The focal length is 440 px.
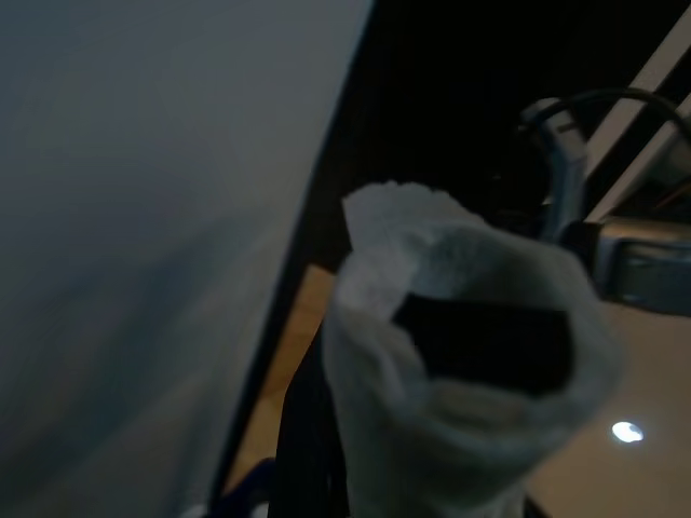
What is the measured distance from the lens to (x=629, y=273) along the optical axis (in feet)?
0.932

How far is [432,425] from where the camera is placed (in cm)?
7.4

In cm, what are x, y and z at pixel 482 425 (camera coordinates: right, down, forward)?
(2.2, 2.9, 7.6)

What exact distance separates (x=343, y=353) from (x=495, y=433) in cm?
3.0

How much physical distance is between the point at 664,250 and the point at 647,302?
3.4 centimetres

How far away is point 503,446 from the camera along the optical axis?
7.6 cm

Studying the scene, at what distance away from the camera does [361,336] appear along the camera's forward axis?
0.240 ft

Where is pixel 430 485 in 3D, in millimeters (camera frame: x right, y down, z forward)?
(15, 43, 82)

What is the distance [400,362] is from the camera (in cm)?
7.3

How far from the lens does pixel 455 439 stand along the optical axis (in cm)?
7.4

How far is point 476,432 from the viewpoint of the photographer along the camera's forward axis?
75 mm

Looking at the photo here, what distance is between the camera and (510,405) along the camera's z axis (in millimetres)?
80

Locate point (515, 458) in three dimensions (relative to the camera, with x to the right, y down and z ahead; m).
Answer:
(0.029, 0.035, 0.077)

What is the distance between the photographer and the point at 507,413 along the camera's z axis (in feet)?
0.258
